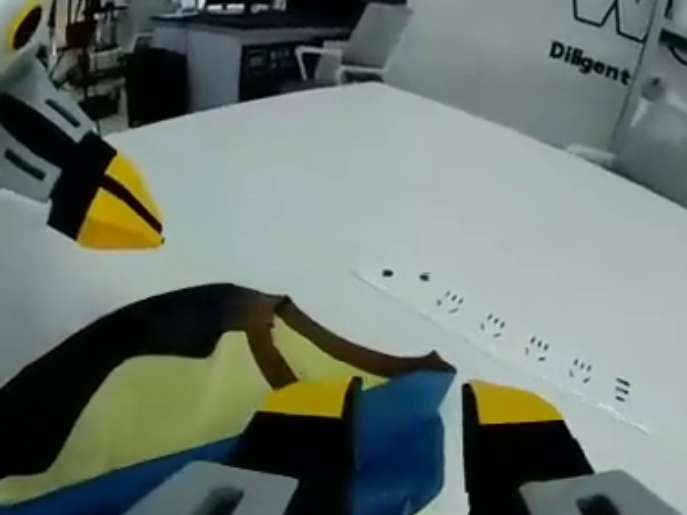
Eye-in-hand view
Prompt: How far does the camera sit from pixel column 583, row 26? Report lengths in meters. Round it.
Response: Depth: 1.64 meters.

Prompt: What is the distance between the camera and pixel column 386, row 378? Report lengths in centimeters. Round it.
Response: Roughly 25 centimeters.

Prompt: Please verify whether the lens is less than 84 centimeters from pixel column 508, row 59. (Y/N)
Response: N

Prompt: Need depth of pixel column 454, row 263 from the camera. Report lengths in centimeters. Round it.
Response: 36 centimeters, roughly.

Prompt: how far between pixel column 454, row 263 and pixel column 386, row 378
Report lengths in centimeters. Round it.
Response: The distance is about 15 centimeters.

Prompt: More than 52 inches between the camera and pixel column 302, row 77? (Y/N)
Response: Y

